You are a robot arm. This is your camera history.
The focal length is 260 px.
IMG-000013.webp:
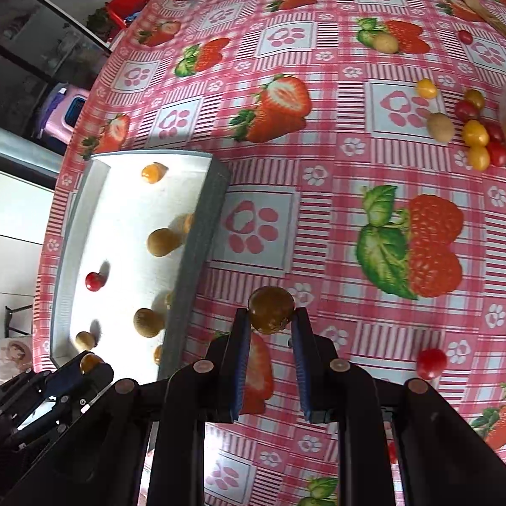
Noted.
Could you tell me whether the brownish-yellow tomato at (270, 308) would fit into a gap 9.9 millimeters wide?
No
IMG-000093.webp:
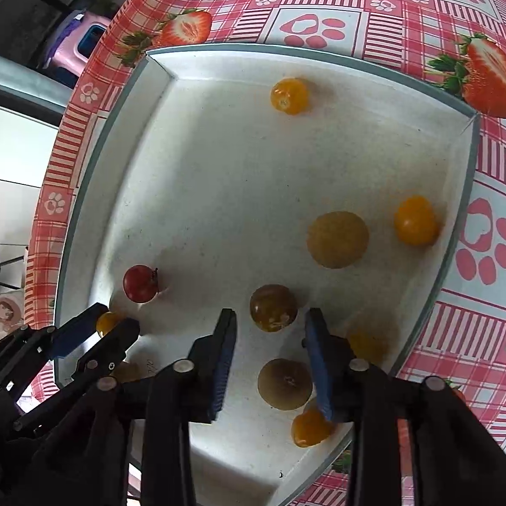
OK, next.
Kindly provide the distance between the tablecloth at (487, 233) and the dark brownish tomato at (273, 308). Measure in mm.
121 millimeters
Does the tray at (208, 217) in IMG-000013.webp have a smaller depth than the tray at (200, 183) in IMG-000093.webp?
No
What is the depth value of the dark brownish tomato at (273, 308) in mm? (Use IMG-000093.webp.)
118 millimeters
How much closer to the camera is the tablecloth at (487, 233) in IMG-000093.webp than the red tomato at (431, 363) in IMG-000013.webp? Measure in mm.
34 millimeters
